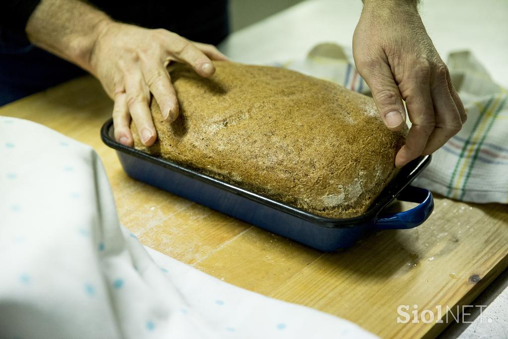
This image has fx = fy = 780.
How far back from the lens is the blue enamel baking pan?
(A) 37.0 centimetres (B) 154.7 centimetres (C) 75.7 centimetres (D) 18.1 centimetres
(C) 75.7 centimetres
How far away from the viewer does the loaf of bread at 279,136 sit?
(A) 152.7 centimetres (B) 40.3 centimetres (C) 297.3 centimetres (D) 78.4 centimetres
(D) 78.4 centimetres
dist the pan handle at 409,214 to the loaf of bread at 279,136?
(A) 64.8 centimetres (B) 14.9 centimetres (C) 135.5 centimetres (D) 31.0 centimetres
(B) 14.9 centimetres
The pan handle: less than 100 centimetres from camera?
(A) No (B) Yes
(B) Yes
